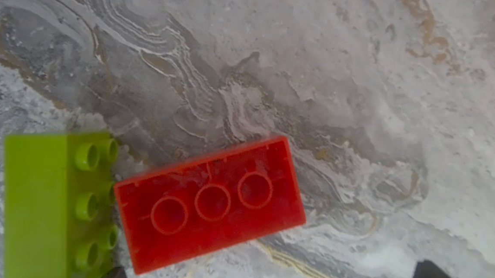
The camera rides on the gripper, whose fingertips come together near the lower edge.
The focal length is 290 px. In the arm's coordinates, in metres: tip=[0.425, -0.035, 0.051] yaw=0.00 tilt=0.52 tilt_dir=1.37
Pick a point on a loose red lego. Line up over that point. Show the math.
Loose red lego: pixel (209, 206)
Where the gripper would land: (263, 236)
Offset right in the image ≈ -0.022 m
Offset up in the image ≈ 0.018 m
Image right, in the arm's axes = (cos(yaw), sin(yaw)) = (cos(0.00), sin(0.00)) = (1.000, 0.000)
Image up, in the arm's axes = (-sin(yaw), cos(yaw)) = (0.000, 1.000)
Move = offset right × image right + offset up × image up = -0.022 × (1.000, 0.000) + 0.018 × (0.000, 1.000) = (-0.022, 0.018) m
New position = tip + move = (0.425, -0.035) + (-0.022, 0.018) = (0.403, -0.017) m
Length of the move = √((-0.022)² + 0.018²) = 0.028 m
Lined up to begin with (within 0.02 m)? 0.028 ≥ 0.02, so no
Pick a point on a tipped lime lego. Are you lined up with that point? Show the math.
Tipped lime lego: pixel (43, 233)
Where the gripper would land: (263, 236)
Offset right in the image ≈ -0.072 m
Offset up in the image ≈ 0.015 m
Image right, in the arm's axes = (cos(yaw), sin(yaw)) = (cos(0.00), sin(0.00)) = (1.000, 0.000)
Image up, in the arm's axes = (-sin(yaw), cos(yaw)) = (0.000, 1.000)
Move = offset right × image right + offset up × image up = -0.072 × (1.000, 0.000) + 0.015 × (0.000, 1.000) = (-0.072, 0.015) m
New position = tip + move = (0.425, -0.035) + (-0.072, 0.015) = (0.353, -0.020) m
Length of the move = √((-0.072)² + 0.015²) = 0.074 m
Lined up (within 0.02 m)? 0.074 ≥ 0.02, so no
